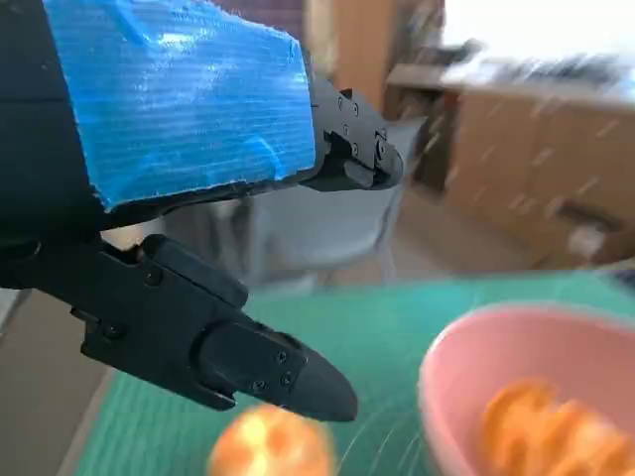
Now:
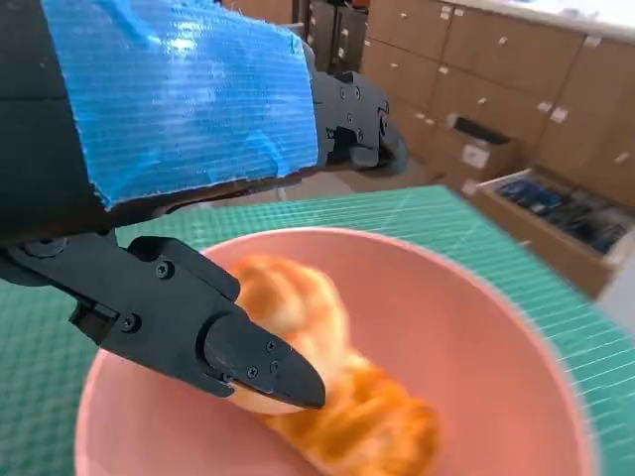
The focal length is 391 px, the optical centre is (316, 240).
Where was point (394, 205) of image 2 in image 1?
[550, 291]
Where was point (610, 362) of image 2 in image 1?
out of view
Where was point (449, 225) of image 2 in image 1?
[617, 312]
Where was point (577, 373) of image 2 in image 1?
out of view
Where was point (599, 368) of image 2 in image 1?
out of view
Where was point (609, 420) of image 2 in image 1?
out of view
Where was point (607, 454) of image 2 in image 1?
out of view
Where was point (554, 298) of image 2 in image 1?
out of view
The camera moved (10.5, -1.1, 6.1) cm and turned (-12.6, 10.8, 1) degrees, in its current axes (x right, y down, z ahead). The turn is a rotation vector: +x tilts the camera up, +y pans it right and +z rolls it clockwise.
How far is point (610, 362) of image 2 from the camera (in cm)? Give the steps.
In image 1: out of view, so can't triangulate
Depth ~ 30.4 cm
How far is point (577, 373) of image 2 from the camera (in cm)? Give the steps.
In image 1: out of view, so can't triangulate
Depth ~ 29.2 cm
